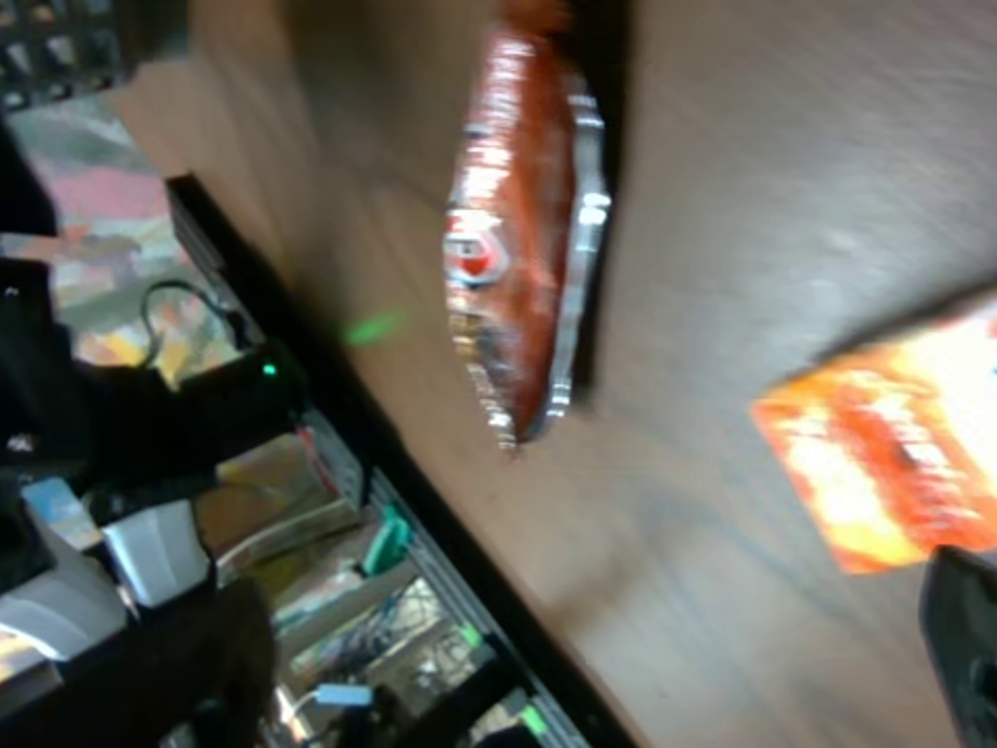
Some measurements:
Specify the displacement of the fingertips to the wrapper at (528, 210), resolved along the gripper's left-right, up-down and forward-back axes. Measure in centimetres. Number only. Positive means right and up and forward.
(-2, 3, 14)

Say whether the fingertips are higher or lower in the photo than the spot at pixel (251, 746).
higher

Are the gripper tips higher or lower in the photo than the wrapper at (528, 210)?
lower

